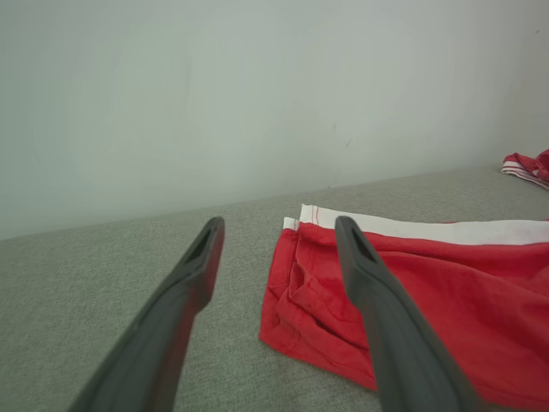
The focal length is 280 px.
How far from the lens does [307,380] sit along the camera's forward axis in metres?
0.157

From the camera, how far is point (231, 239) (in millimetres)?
261

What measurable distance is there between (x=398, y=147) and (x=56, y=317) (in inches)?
22.35

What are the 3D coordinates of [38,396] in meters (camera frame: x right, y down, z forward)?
(-0.126, 0.102, 0.142)

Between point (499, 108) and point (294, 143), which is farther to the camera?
point (499, 108)

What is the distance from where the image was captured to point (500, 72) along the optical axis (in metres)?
0.534

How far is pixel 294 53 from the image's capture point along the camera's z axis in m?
0.395

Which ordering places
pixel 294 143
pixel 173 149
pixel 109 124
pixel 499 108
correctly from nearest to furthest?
pixel 109 124, pixel 173 149, pixel 294 143, pixel 499 108

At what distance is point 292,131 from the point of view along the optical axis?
1.494ft

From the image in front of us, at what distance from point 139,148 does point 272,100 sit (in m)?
0.206

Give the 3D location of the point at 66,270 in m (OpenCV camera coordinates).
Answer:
(-0.166, 0.052, 0.219)

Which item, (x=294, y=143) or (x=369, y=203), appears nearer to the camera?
(x=369, y=203)

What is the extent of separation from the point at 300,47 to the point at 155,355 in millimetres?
427

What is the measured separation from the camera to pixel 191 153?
0.416m

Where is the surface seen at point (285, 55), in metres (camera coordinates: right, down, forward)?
(0.015, -0.216, 0.392)

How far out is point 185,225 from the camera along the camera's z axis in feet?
0.929

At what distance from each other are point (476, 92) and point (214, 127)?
0.525 m

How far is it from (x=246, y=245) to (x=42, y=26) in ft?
1.098

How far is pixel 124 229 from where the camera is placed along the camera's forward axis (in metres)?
0.272

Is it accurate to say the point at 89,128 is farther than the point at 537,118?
No

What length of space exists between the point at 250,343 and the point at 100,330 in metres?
0.096

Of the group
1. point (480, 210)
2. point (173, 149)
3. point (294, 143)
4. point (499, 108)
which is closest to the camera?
point (480, 210)

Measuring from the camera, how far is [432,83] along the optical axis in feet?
1.635
